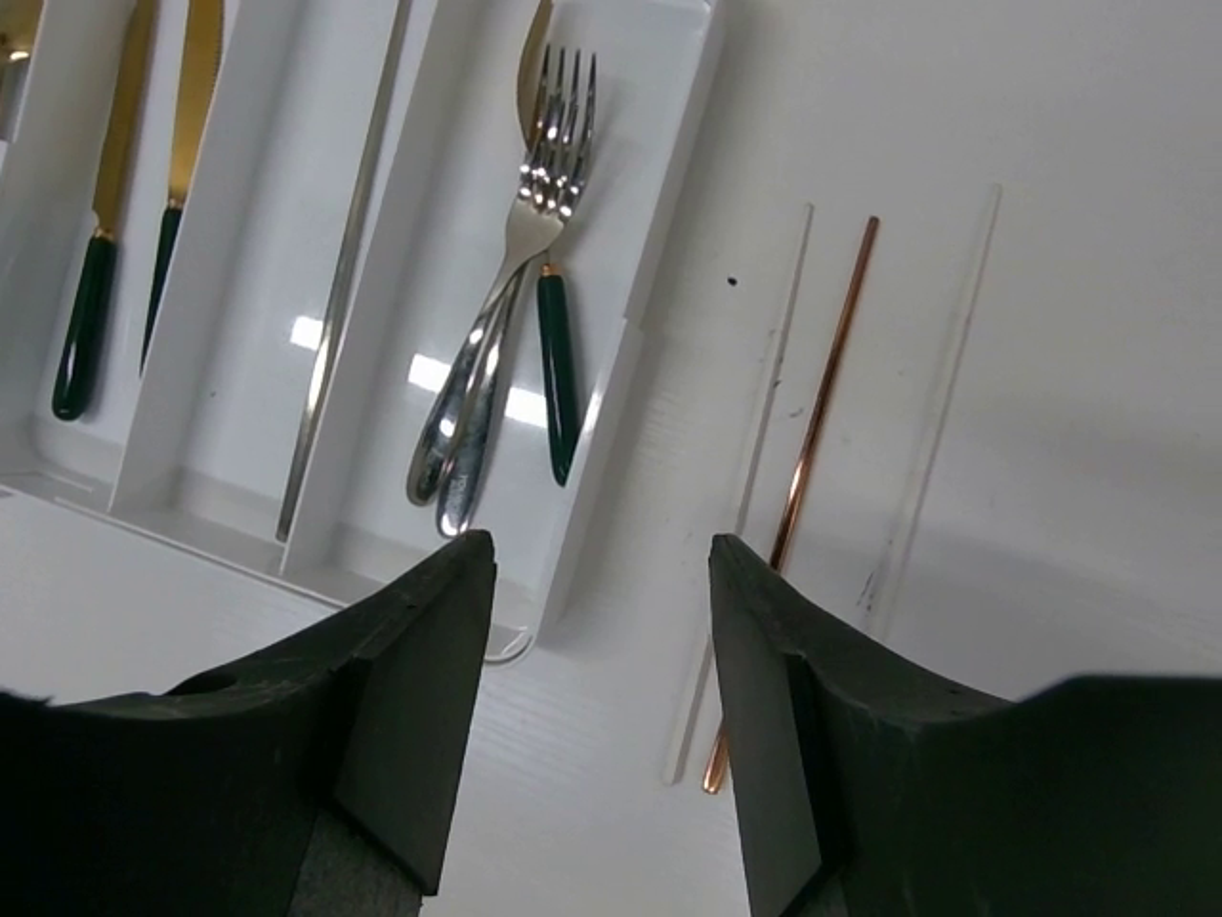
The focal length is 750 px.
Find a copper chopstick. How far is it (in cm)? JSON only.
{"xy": [808, 453], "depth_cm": 28.6}
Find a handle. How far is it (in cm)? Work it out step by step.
Pixel: (86, 325)
Opposite edges: (68, 421), (105, 234)
Apparent size = √((105 − 68)² + (421 − 234)²) = 191 px
True size ≈ 8.4 cm
Depth = focal length × true size ÷ apparent size = 750 × 8.4 ÷ 191 = 33.0 cm
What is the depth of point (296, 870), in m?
0.068
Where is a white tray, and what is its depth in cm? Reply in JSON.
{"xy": [180, 453], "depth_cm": 32.4}
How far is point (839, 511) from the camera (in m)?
0.285
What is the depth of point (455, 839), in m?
0.314
